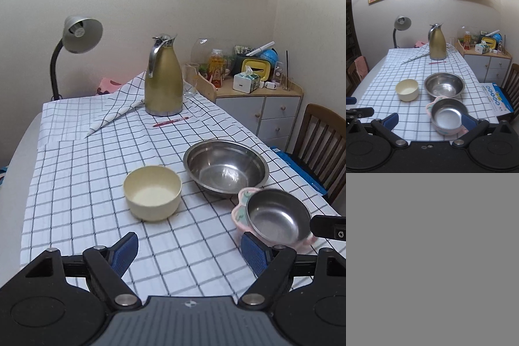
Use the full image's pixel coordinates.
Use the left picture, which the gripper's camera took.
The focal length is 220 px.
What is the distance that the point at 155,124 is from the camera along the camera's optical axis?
708mm

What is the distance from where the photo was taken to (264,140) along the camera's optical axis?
1.150 meters

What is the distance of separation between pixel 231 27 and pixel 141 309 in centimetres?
133.2

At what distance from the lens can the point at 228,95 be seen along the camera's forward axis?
896mm

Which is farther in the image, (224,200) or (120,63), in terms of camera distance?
(120,63)

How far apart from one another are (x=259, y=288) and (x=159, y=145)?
568mm

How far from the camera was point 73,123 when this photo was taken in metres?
0.704

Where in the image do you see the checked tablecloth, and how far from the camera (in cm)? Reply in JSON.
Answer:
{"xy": [82, 176], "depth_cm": 50.8}

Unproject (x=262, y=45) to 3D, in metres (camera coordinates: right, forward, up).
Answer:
(0.545, 1.118, 0.816)

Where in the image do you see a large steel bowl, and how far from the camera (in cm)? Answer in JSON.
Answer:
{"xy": [226, 166], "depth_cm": 52.1}

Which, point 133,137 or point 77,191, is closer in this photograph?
point 77,191

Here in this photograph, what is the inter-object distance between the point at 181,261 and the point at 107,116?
56.3 cm

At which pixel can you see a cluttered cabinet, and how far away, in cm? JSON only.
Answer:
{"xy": [259, 112], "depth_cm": 101.2}

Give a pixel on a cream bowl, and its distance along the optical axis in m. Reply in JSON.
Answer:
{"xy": [152, 193], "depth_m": 0.459}

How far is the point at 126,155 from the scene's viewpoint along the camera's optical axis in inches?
22.62

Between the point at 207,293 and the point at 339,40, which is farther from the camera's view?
the point at 339,40

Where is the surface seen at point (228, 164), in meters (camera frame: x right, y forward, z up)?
(0.136, 0.522, 0.022)

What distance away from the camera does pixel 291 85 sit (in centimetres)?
106.4

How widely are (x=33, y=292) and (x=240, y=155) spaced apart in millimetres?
520

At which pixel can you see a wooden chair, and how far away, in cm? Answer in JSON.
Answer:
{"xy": [329, 147], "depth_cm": 92.8}

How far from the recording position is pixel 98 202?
446 millimetres

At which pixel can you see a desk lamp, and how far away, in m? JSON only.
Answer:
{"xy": [82, 34], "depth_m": 0.583}

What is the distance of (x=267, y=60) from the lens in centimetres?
100.8
